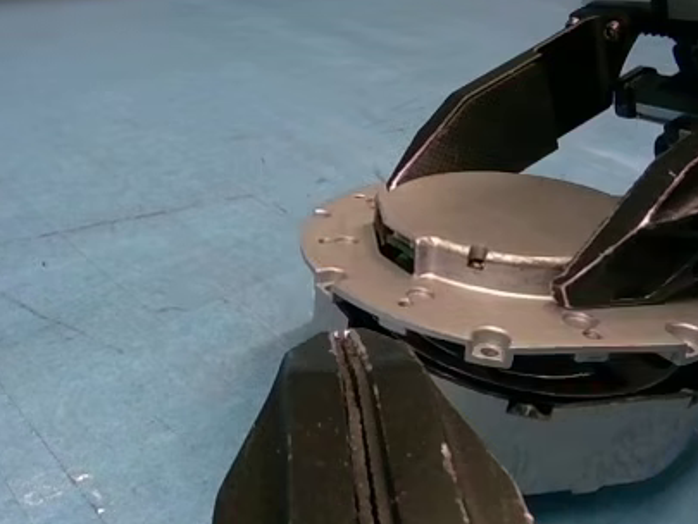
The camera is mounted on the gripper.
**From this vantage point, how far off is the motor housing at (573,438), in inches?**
Looks like 5.1 in.

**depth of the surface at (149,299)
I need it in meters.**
Depth: 0.192 m.

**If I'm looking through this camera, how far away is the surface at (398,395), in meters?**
The camera is 0.080 m from the surface at (398,395).

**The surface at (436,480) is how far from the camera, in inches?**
The camera is 2.7 in from the surface at (436,480).

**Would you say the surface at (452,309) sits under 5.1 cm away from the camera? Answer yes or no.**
No

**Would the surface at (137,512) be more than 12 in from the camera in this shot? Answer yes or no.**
No

